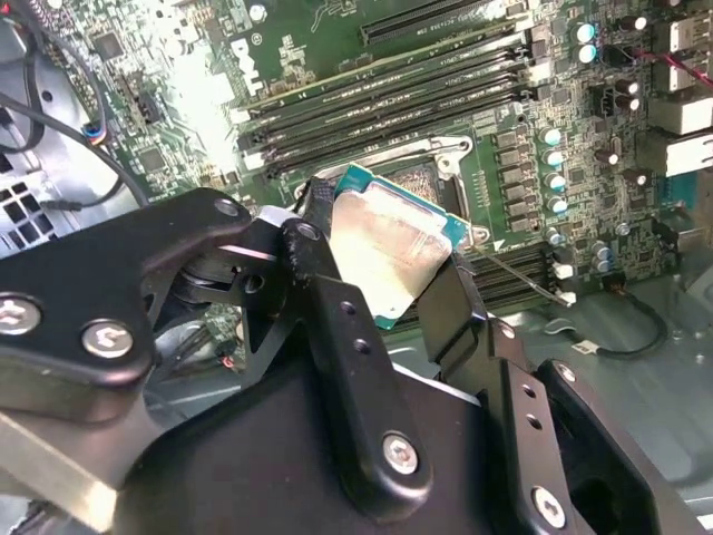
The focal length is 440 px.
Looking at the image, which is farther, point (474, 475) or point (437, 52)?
point (437, 52)

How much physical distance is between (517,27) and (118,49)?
197 millimetres

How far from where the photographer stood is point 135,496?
5.1 centimetres

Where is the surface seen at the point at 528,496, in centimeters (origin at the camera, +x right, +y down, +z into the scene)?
(2.6, 3.5, 6.6)

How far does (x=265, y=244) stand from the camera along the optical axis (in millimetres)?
109

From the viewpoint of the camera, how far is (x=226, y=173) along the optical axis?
25.1 cm

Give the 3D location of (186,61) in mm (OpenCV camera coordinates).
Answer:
(-85, -104, 223)

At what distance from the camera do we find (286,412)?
6.7 cm

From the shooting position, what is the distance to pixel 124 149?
0.806 ft

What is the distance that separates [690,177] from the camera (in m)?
0.235

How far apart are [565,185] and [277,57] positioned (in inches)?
6.75

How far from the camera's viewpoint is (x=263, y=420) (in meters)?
0.064

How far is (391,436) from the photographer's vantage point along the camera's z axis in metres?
0.063

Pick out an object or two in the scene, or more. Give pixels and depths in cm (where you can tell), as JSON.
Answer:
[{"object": "cpu", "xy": [389, 244], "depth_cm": 14.2}, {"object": "thin wire locking lever", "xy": [533, 284]}]

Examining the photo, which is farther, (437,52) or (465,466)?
(437,52)

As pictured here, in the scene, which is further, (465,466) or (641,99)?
(641,99)

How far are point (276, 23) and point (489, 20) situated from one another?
0.337ft
